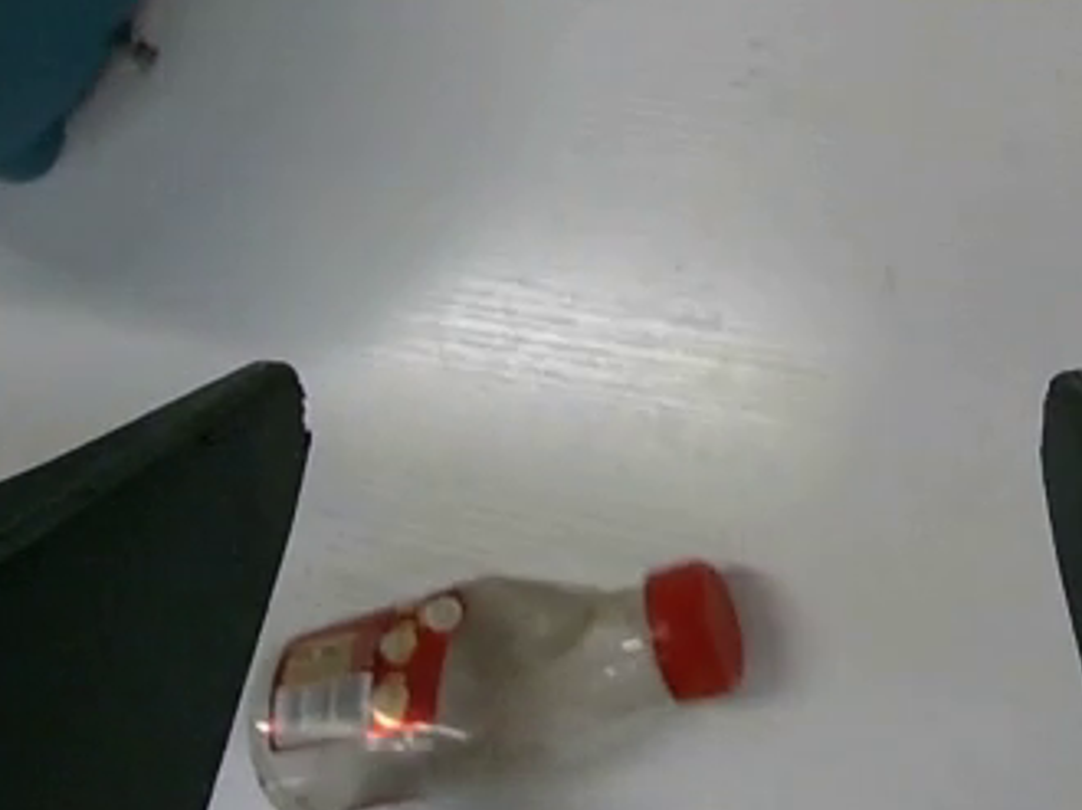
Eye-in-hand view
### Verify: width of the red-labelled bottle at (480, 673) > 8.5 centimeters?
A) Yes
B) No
B

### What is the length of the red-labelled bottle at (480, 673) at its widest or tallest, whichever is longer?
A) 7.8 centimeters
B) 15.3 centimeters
B

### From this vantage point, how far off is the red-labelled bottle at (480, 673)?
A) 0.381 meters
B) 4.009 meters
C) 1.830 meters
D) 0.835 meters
A

